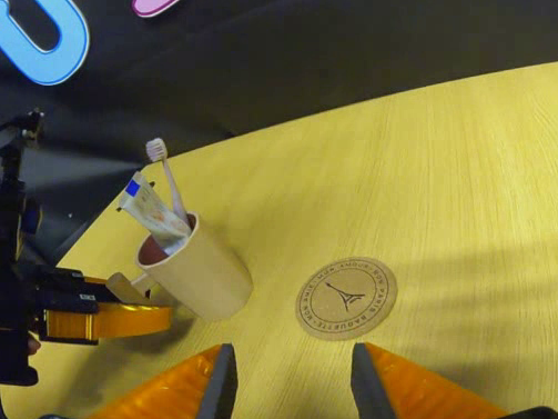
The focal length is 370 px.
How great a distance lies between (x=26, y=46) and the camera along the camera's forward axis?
554 millimetres

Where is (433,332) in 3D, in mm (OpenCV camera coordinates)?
(102, 94, 209)

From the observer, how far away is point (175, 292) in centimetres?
30.6

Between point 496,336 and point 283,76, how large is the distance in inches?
20.50

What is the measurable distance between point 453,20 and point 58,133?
2.957 feet

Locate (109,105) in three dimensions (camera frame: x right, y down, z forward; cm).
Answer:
(-36.4, -24.9, 67.1)

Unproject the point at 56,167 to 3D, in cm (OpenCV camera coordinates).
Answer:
(-63.2, -12.8, 86.2)

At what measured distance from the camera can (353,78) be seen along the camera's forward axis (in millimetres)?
528

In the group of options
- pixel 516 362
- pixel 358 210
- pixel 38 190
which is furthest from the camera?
pixel 38 190

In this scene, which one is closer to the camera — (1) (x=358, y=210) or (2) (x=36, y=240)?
(1) (x=358, y=210)

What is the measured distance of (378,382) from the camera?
0.361 feet

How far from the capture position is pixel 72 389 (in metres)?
0.324

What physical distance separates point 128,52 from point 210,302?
1.731 feet

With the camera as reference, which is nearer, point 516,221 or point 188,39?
point 516,221

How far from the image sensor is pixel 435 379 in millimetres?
106

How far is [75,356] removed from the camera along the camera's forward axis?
37.9 cm

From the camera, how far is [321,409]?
0.202m

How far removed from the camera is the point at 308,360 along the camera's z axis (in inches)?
9.48

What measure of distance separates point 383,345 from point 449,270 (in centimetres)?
8.0

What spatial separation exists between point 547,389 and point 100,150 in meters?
0.943

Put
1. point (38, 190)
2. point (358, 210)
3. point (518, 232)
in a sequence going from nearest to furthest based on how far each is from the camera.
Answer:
point (518, 232), point (358, 210), point (38, 190)

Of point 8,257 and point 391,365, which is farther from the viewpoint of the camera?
point 8,257

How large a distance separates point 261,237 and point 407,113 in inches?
11.23
